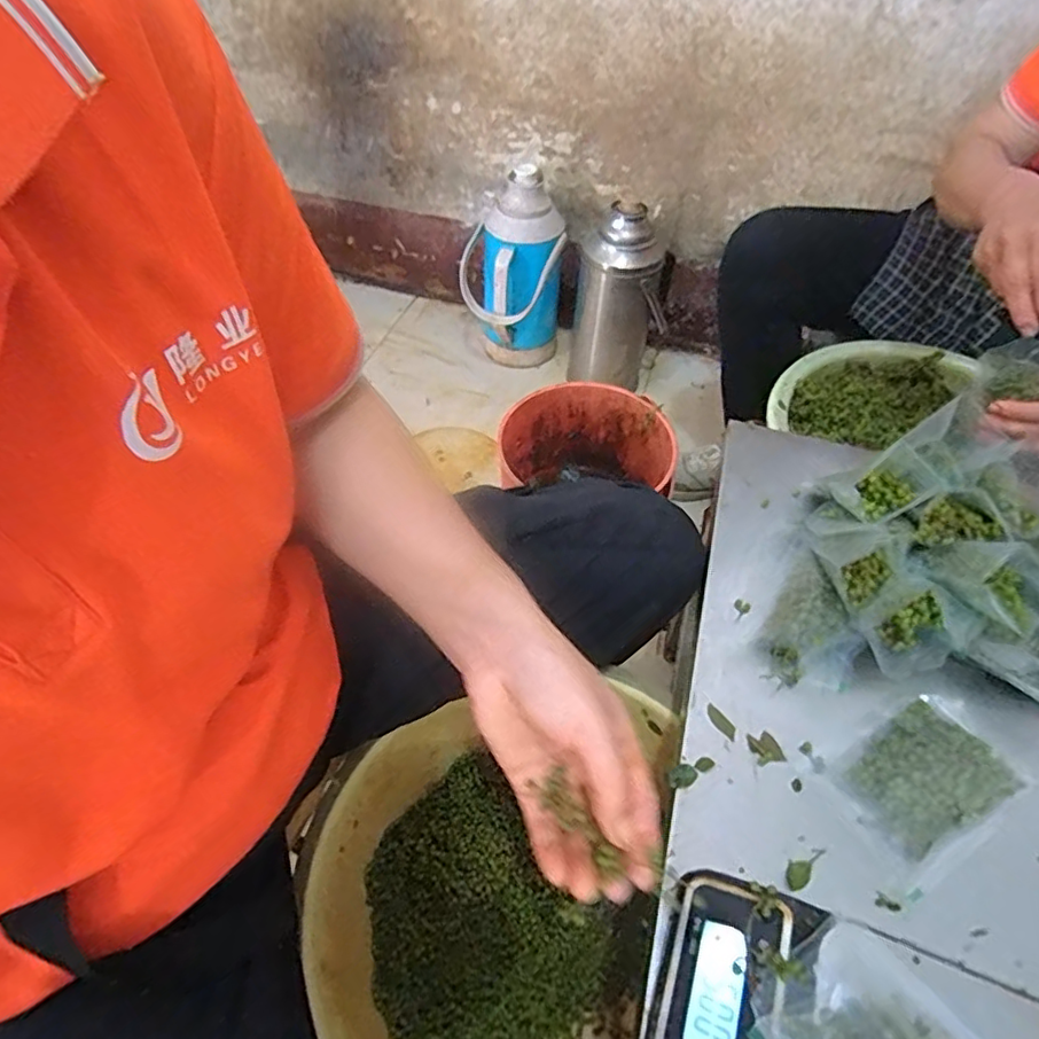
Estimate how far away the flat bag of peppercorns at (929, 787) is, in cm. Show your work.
Opposite edges: (878, 897), (1013, 767)
True size: about 12.8 cm
Apparent size = sqrt((1013 - 878)^2 + (897 - 767)^2) = 187 px
Focal length: about 650 px
Depth = focal length * true size / apparent size = 650 * 12.8 / 187 = 44.5 cm
